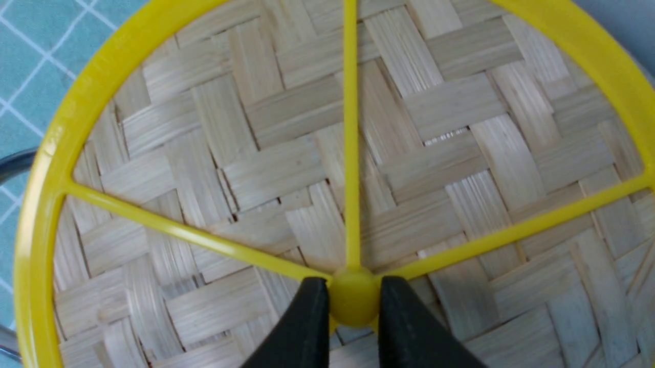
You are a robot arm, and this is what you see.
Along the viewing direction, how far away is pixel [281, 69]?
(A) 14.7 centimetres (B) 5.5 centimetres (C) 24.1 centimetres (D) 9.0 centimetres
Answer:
A
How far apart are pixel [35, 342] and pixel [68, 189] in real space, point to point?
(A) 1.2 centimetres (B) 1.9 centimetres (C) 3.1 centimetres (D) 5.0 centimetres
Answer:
D
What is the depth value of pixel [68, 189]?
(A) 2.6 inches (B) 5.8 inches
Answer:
B
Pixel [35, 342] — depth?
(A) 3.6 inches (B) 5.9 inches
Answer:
B
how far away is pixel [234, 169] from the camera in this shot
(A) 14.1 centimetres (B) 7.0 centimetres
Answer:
A
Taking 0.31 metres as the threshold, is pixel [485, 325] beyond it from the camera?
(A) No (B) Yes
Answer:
A
